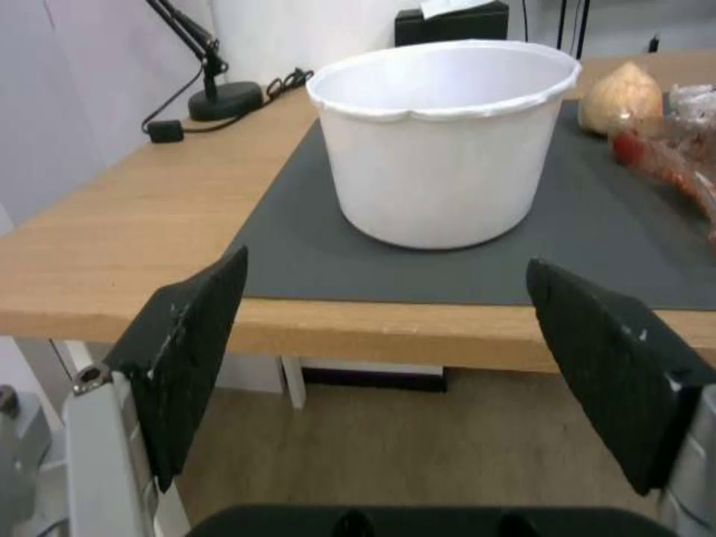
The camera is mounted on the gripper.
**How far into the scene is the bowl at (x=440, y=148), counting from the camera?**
23.9cm, roughly.

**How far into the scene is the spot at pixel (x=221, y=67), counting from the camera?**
67.0cm, roughly.

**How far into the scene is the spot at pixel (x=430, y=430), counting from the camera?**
107.8cm, roughly.

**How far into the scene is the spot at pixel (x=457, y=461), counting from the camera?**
100.4cm, roughly.

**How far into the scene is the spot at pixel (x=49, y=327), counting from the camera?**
31.0cm, roughly.

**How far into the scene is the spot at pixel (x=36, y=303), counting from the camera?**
31.0cm, roughly.

